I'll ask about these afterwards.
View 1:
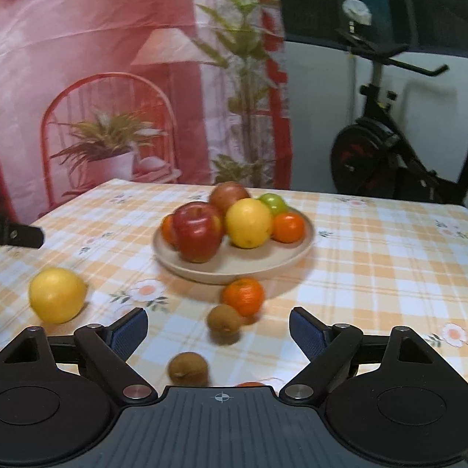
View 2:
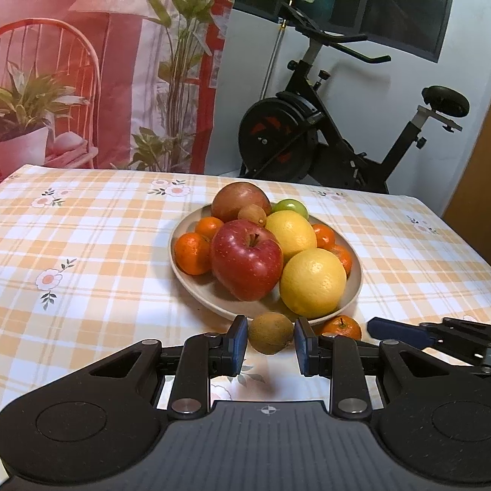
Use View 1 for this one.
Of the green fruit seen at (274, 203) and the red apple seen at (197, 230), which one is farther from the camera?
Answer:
green fruit
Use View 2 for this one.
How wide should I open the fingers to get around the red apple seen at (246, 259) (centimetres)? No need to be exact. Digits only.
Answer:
7
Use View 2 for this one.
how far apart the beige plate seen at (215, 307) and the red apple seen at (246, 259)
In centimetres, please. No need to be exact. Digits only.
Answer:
4
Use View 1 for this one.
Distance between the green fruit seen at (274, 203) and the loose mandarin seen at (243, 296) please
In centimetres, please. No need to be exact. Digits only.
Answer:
16
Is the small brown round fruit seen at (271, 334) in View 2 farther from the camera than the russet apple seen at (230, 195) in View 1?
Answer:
no
